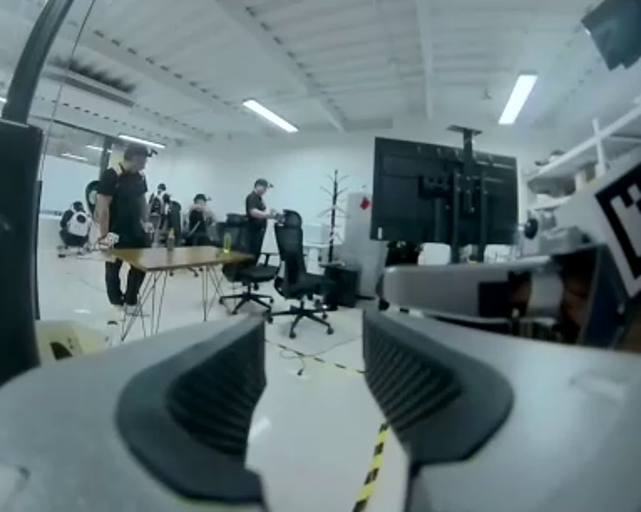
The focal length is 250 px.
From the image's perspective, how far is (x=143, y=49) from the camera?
1.570 meters

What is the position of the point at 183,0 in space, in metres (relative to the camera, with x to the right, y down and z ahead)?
(-0.990, -1.793, 1.056)

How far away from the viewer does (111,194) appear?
1.397 m

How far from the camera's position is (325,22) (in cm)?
139.7

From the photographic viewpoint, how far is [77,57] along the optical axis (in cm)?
146.0

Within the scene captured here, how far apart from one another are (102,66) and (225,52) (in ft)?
5.305

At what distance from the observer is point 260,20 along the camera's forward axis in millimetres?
1370

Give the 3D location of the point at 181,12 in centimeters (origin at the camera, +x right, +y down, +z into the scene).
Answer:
(-107.0, -182.2, 117.7)

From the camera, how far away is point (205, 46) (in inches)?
64.79

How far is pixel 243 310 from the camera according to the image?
7.491 feet

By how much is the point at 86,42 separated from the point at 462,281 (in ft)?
10.021

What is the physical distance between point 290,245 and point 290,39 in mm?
1761

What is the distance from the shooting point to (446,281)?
0.128m

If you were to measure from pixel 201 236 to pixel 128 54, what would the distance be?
90.78 inches

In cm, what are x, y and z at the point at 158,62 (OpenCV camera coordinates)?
(-173.9, -197.8, 183.0)

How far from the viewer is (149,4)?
1024mm
